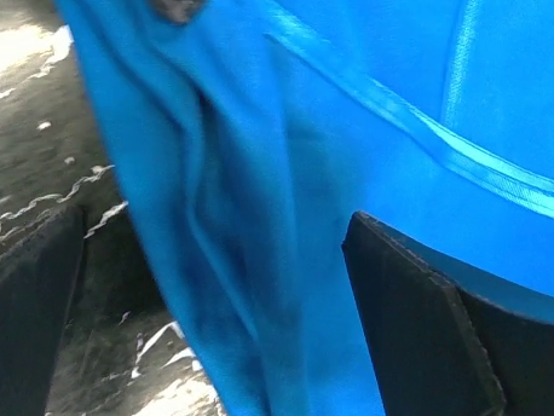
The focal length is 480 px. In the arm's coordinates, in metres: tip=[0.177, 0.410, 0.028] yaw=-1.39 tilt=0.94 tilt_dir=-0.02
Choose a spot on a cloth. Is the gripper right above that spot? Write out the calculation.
Cloth: at (385, 56)
Spot straight below the gripper: (202, 220)
Gap right in the image ≈ 0.074 m
Gap up in the image ≈ 0.061 m
Image right, in the arm's axes = (cos(yaw), sin(yaw)) = (cos(-1.39), sin(-1.39)) = (0.180, -0.984)
Image up, in the arm's axes = (-sin(yaw), cos(yaw)) = (0.984, 0.180)
Move = gap right * image right + gap up * image up = 0.074 * (0.180, -0.984) + 0.061 * (0.984, 0.180) = (0.073, -0.062) m
New position = tip + move = (0.177, 0.410) + (0.073, -0.062) = (0.250, 0.348) m
Length of the move = sqrt(0.073^2 + (-0.062)^2) = 0.096 m
Lined up (within 0.02 m)? 0.096 >= 0.02, so no
